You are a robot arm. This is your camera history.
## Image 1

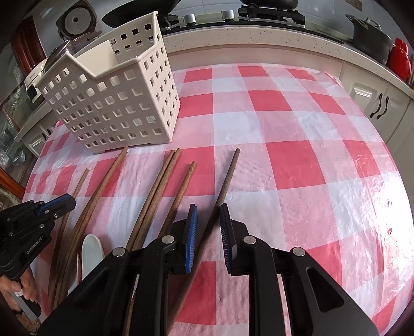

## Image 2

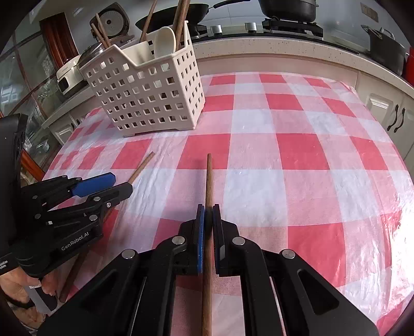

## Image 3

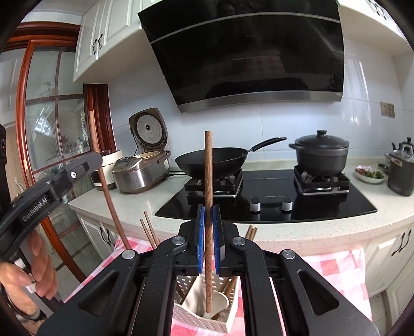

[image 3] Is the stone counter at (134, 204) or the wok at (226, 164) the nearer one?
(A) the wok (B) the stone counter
(A) the wok
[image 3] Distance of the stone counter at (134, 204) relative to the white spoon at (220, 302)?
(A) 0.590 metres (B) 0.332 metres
(A) 0.590 metres
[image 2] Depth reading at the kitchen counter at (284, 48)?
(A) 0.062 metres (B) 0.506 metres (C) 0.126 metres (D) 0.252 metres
(D) 0.252 metres
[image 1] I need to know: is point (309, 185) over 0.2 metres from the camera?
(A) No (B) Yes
(A) No
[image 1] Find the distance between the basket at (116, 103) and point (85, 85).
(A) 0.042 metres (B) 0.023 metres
(A) 0.042 metres
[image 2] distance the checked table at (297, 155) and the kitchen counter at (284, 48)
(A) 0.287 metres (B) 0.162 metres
(A) 0.287 metres
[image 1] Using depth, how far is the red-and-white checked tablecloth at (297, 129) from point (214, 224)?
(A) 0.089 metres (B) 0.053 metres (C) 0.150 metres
(C) 0.150 metres
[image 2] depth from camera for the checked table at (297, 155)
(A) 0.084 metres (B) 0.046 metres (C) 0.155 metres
(C) 0.155 metres
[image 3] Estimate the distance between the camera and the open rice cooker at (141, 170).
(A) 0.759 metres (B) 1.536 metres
(A) 0.759 metres
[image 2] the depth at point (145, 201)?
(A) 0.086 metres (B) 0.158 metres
(B) 0.158 metres
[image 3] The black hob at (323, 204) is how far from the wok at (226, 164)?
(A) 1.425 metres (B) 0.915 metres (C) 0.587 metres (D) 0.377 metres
(D) 0.377 metres
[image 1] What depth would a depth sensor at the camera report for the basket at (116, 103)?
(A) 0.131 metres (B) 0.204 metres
(A) 0.131 metres
